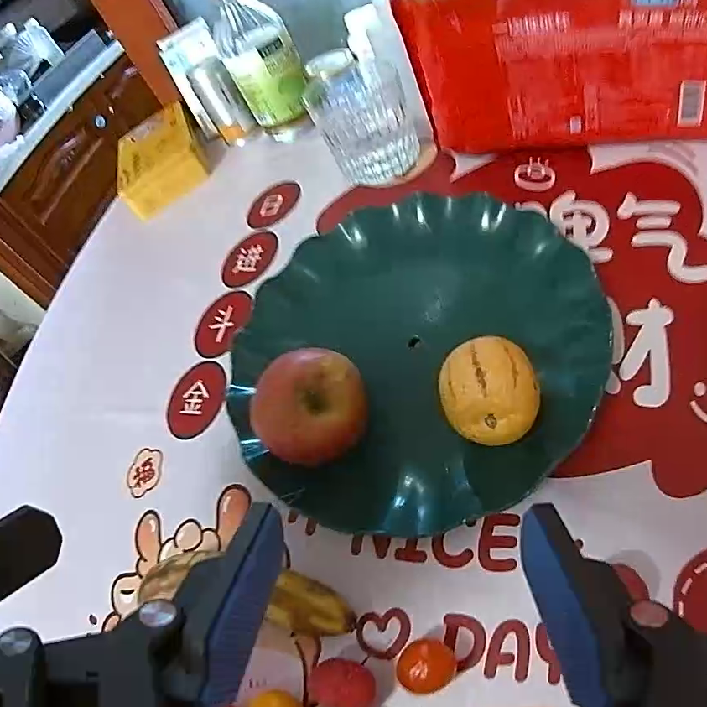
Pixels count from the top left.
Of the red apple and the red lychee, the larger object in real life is the red apple.
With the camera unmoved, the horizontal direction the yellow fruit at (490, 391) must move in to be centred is left.
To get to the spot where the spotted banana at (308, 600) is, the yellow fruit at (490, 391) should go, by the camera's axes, 89 millimeters left, 106 millimeters down and 0 millimeters back.
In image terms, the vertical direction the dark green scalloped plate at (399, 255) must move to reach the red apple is down.
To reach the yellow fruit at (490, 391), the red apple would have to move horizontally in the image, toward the right.
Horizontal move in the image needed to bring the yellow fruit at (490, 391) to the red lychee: left.
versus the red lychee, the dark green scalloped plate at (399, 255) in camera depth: farther
